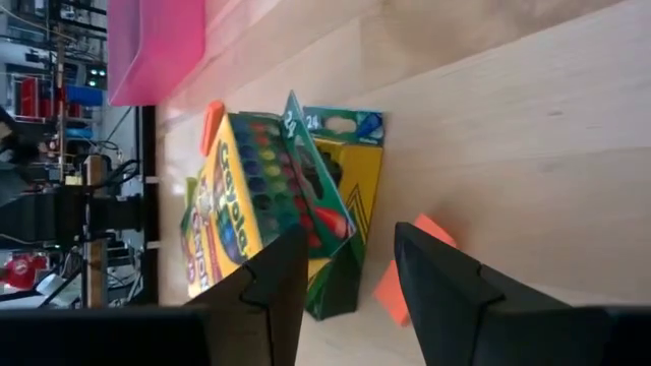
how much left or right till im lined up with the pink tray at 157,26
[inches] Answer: 7.1 left
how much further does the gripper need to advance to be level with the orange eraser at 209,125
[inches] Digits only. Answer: 9.4
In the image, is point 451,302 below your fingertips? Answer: yes
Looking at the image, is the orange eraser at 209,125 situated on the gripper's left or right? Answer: left
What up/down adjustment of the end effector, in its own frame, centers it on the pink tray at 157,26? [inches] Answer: 3.3 up
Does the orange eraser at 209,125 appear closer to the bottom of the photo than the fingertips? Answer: no
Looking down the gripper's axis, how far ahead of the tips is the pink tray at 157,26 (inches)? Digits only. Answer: 10.8
